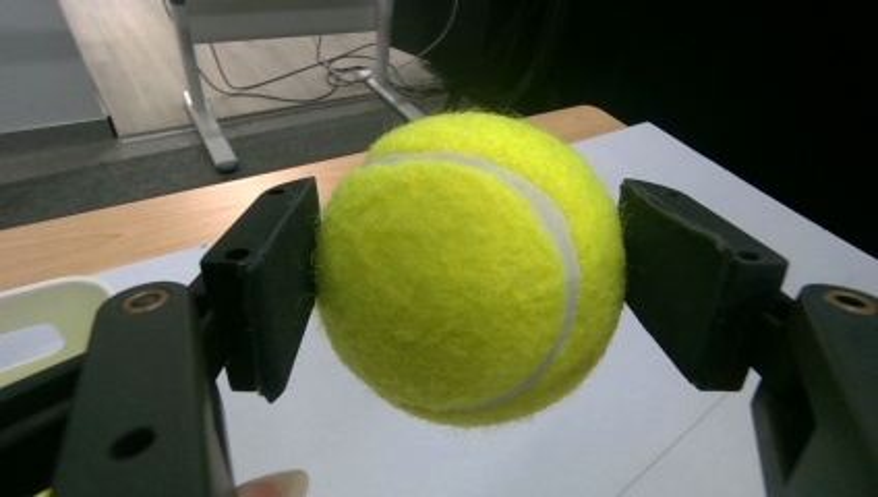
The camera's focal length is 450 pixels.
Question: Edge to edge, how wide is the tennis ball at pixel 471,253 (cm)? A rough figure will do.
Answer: About 7 cm across.

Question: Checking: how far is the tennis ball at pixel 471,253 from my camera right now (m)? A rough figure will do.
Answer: It's roughly 0.08 m from the lens.

